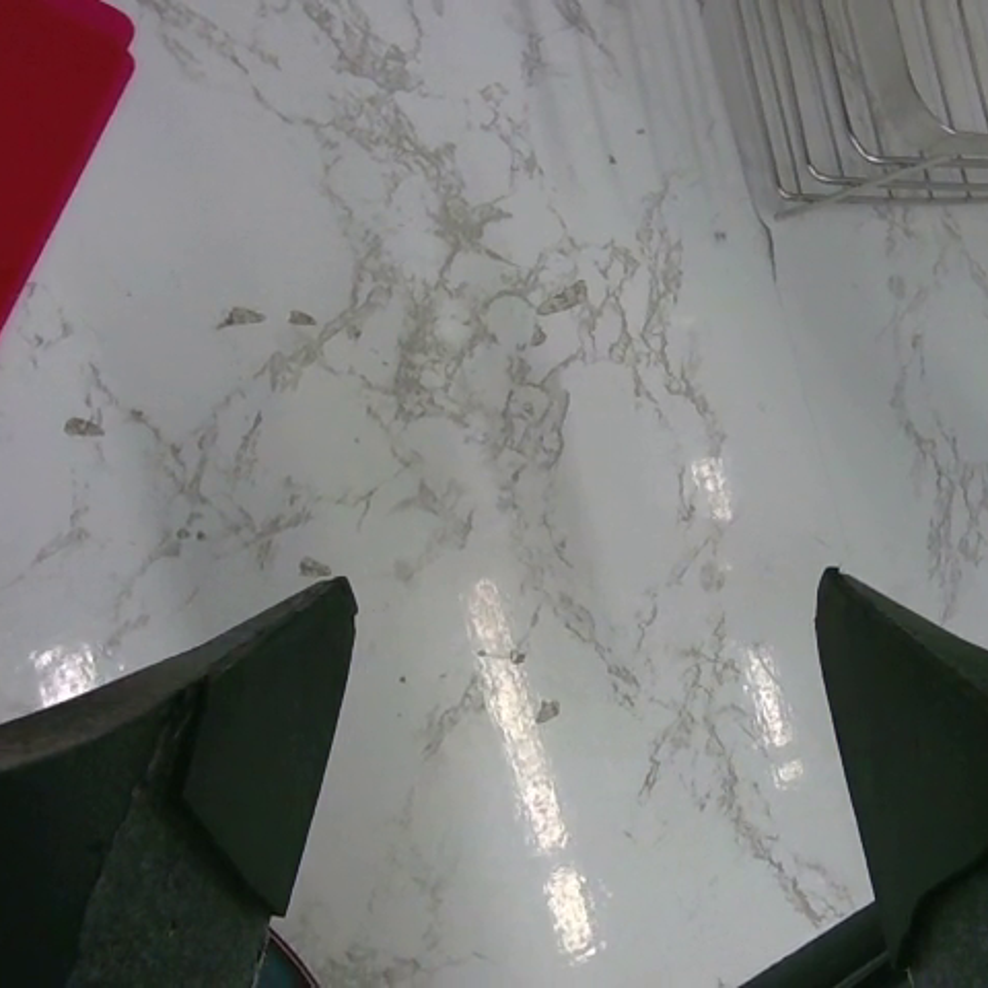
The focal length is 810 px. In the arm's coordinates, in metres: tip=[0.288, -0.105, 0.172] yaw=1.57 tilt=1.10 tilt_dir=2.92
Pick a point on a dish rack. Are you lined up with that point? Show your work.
Dish rack: pixel (847, 138)
Going straight down, the gripper lands at: (411, 617)
Offset right in the image: about 0.216 m
Offset up in the image: about 0.249 m
Image right, in the arm's axes = (cos(yaw), sin(yaw)) = (cos(1.57), sin(1.57)) = (0.001, 1.000)
Image up, in the arm's axes = (-sin(yaw), cos(yaw)) = (-1.000, 0.001)
Move = offset right * image right + offset up * image up = 0.216 * (0.001, 1.000) + 0.249 * (-1.000, 0.001) = (-0.249, 0.216) m
Goal = tip + move = (0.288, -0.105) + (-0.249, 0.216) = (0.039, 0.111) m
Length of the move = sqrt((-0.249)^2 + 0.216^2) = 0.330 m
Lined up (within 0.02 m)? 0.330 >= 0.02, so no
